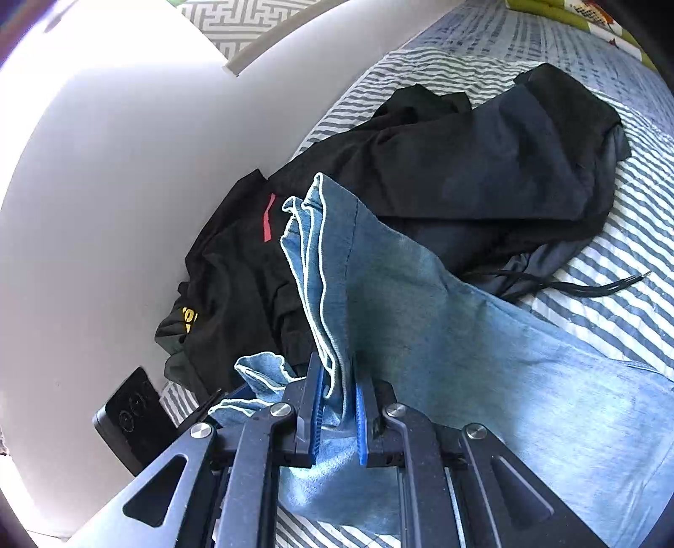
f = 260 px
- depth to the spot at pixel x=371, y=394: 88 millimeters
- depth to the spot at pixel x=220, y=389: 268 millimeters
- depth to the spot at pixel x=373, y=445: 66 millimeters
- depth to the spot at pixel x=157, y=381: 412 millimeters
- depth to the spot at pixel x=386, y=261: 133 millimeters
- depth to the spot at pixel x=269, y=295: 284 millimeters
